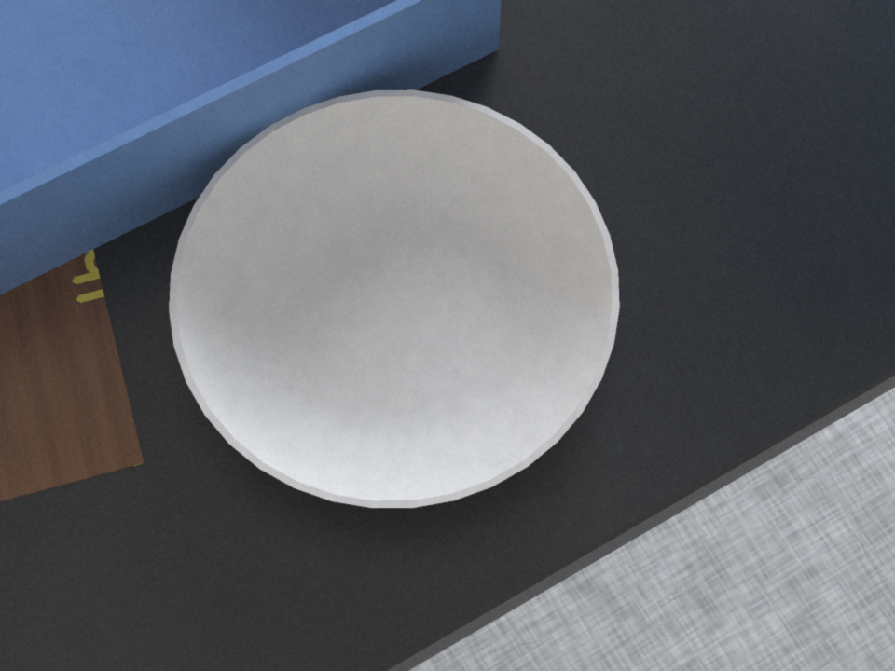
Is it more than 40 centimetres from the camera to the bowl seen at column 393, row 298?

Yes

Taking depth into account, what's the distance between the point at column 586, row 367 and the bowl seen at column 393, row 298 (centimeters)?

9.3

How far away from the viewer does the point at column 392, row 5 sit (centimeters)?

79.9

